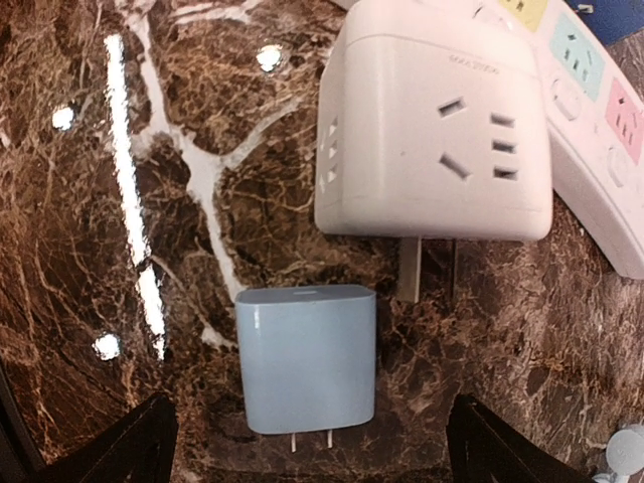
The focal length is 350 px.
Prompt: closest to cam between the surface at (597, 361) and the surface at (585, 75)?
Response: The surface at (585, 75).

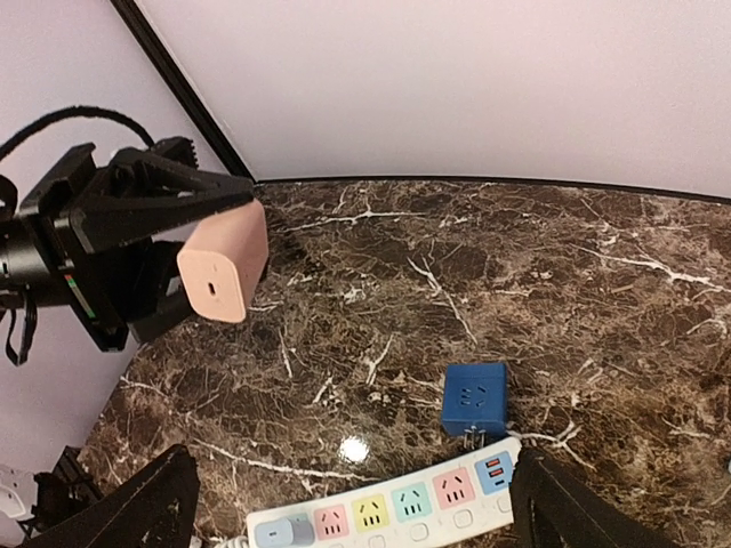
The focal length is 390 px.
Prompt: closest to cam between the surface at (658, 234) and the surface at (306, 57)?
Response: The surface at (658, 234).

